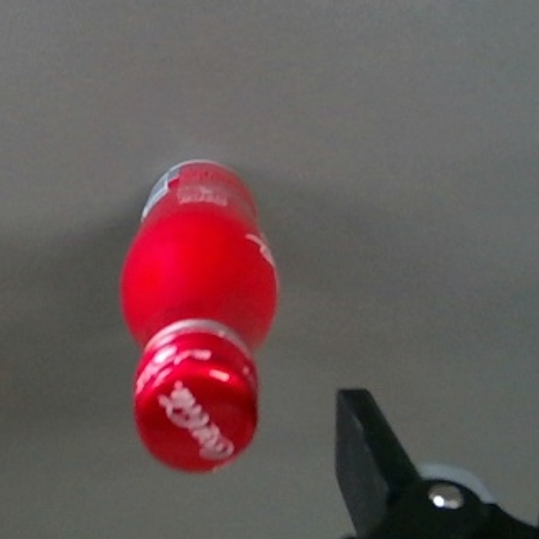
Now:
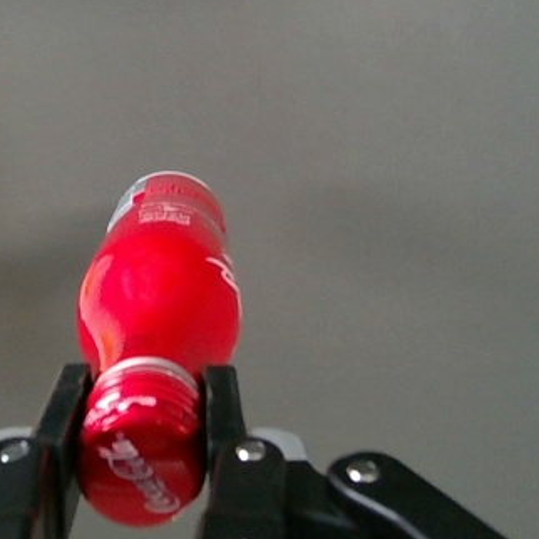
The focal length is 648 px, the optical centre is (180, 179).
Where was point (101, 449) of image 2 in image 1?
moved
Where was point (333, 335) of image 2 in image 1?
[372, 324]
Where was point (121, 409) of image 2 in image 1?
moved
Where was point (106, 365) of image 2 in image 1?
moved
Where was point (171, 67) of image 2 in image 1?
out of view
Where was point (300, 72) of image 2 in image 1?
out of view
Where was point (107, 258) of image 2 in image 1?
moved
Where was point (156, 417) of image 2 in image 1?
moved
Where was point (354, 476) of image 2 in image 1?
on the gripper
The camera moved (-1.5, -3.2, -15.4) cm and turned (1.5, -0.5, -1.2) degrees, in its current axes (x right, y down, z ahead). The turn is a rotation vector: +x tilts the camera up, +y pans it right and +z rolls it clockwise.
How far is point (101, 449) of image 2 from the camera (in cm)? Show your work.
Same point in image 1: it moved, so can't triangulate
Depth ~ 12.3 cm
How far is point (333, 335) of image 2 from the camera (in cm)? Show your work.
Same point in image 1: (372, 324)
Lens distortion: small
Corrected for the turn = (372, 324) rotated by (-1.5, 0.5, 1.2) degrees = (376, 346)
Disparity in x = 376 - 333 = 43 px
Pixels from centre = 376 - 180 = 196 px
Depth = (focal length * move right - pixels from centre * move ahead) / disparity = (648 * (-1.5) - 196 * (-15.4)) / 43 = (-972 - (-3018.4)) / 43 = 2046.4 / 43 = 47.6 cm
